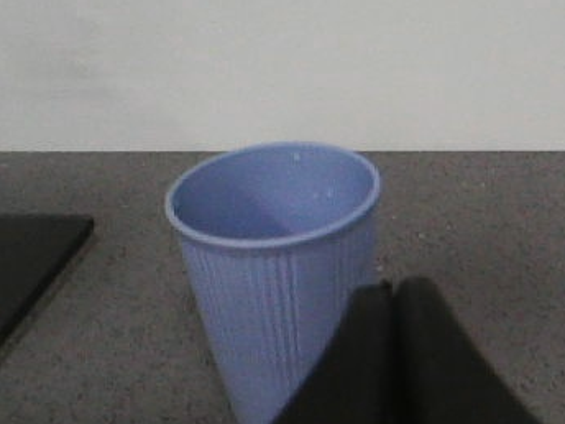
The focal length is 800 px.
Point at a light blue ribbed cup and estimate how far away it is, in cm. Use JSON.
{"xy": [273, 221], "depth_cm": 35.3}
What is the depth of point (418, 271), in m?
0.441
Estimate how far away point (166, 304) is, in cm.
42.3
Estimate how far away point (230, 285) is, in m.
0.283
